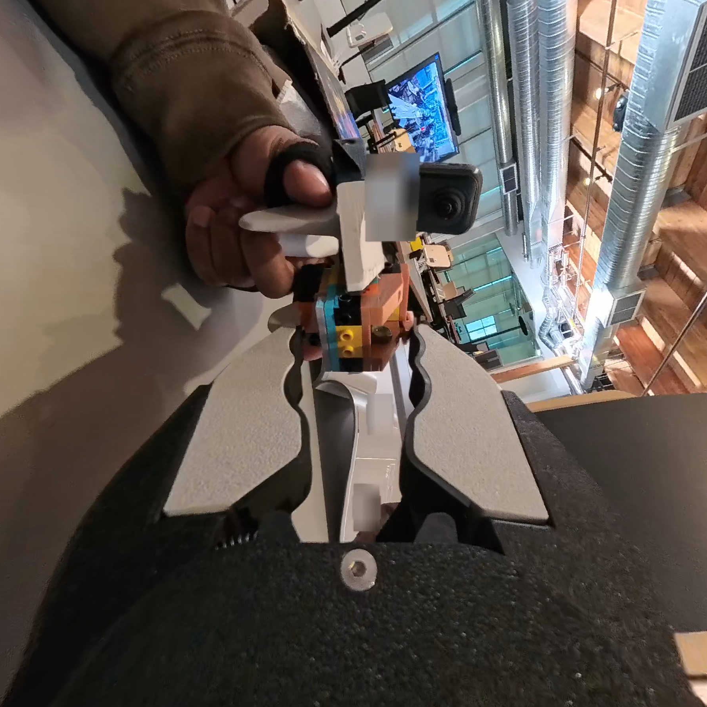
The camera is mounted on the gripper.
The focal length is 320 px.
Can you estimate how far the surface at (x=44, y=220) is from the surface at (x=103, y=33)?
About 11.9 centimetres.
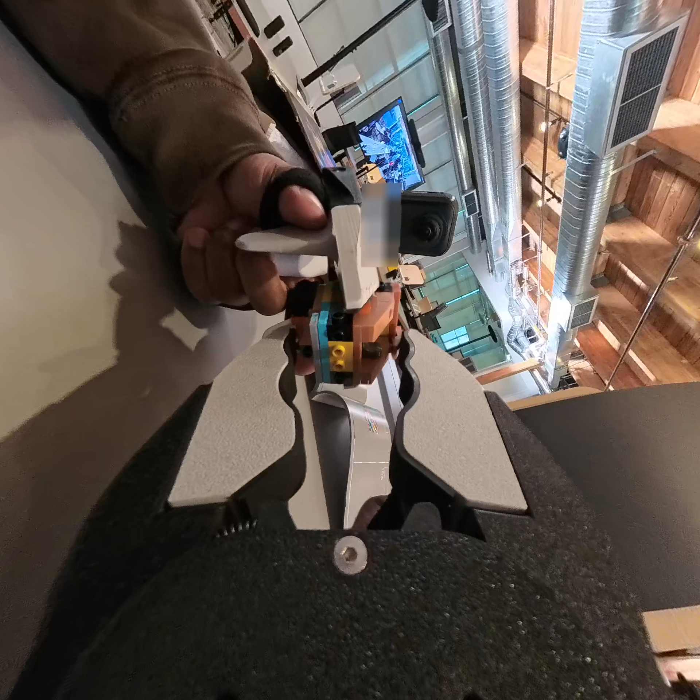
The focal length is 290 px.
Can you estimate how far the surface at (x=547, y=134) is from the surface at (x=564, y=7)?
About 111.8 centimetres.
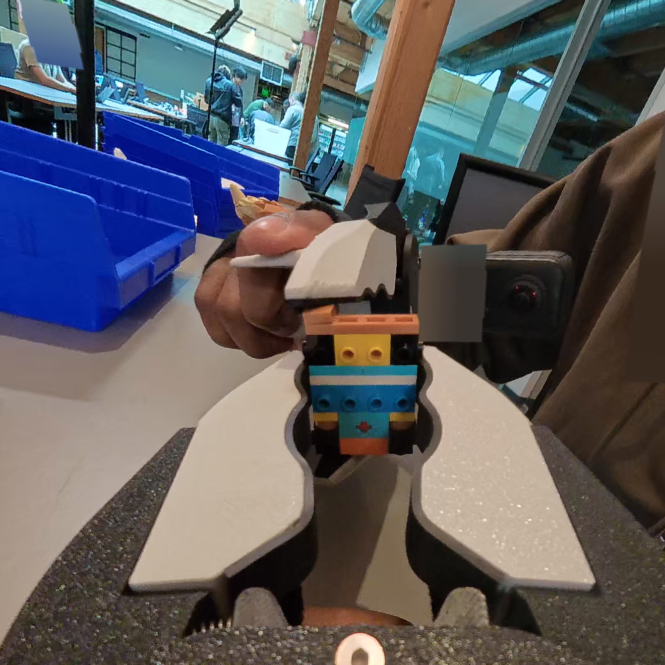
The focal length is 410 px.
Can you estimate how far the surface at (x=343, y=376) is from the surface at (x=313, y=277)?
About 3.0 centimetres.
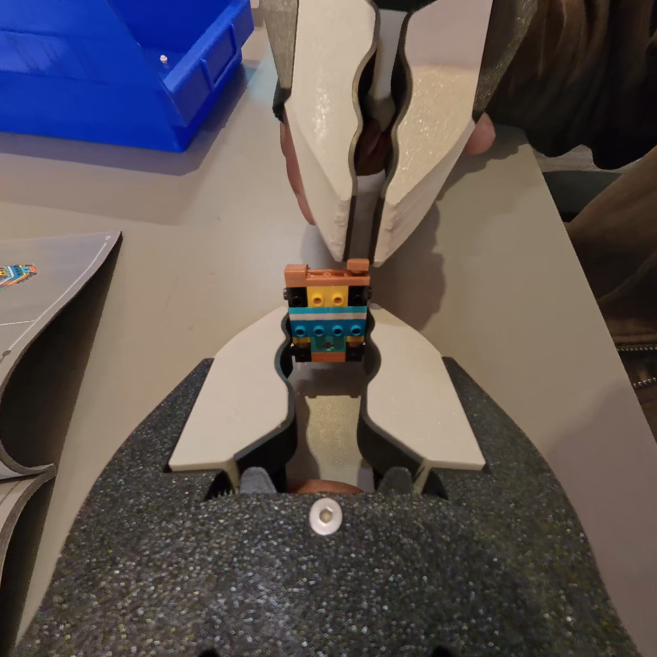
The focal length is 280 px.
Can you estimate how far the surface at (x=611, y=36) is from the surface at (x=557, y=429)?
About 29.2 centimetres.
